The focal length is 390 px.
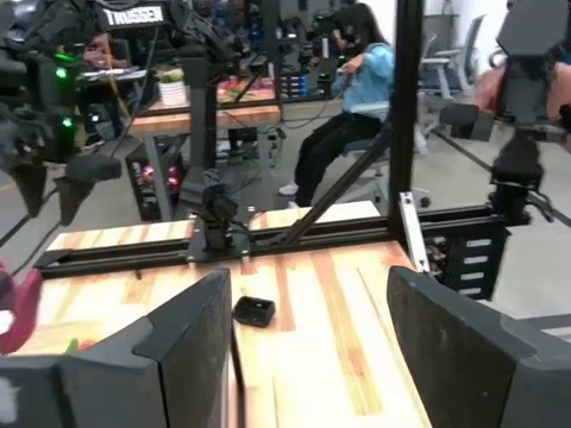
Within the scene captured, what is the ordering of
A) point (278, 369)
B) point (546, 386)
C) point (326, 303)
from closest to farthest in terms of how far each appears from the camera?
1. point (546, 386)
2. point (278, 369)
3. point (326, 303)

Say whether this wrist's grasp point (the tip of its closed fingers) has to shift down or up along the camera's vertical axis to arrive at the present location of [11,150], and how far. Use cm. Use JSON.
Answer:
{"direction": "up", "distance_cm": 9.0}

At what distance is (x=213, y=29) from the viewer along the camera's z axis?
1.993 ft

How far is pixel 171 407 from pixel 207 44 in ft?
2.097

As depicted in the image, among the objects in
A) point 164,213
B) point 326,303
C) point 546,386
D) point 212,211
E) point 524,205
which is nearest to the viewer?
point 546,386

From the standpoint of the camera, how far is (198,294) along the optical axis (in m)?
0.085

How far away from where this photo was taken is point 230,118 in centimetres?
190.6

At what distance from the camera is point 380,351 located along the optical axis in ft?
1.782

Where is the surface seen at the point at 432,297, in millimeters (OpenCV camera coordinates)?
(31, 18, 83)

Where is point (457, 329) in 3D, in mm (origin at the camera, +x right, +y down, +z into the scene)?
(32, 22, 73)

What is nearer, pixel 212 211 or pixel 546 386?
pixel 546 386

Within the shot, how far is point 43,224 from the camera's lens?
278.9 centimetres

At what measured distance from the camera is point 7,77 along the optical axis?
0.413 metres

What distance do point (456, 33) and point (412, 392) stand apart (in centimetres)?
416.5

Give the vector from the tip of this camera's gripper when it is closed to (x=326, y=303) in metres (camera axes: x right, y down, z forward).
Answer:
(0.060, 0.129, 0.530)

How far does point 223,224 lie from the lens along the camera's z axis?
0.743 metres

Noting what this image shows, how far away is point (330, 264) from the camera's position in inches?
29.12

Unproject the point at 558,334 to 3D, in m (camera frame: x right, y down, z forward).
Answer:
(1.156, 0.512, 1.636)

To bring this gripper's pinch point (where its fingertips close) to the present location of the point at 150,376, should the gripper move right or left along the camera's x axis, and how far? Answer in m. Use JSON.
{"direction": "left", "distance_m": 0.027}

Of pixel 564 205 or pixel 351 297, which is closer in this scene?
pixel 351 297

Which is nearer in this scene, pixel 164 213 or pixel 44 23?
pixel 44 23

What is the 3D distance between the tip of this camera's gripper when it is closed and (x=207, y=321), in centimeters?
3.8

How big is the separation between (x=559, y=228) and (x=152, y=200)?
261.4 centimetres

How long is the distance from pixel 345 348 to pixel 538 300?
67.01 inches

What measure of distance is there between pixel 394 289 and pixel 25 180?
0.534 m

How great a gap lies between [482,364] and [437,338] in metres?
0.014

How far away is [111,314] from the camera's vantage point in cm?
65.2
